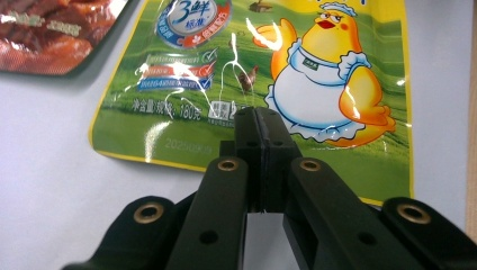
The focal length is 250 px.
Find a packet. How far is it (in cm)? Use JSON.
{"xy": [302, 57], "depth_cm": 11.5}
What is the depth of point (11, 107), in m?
0.129
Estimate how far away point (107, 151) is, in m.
0.113
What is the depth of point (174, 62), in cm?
11.6
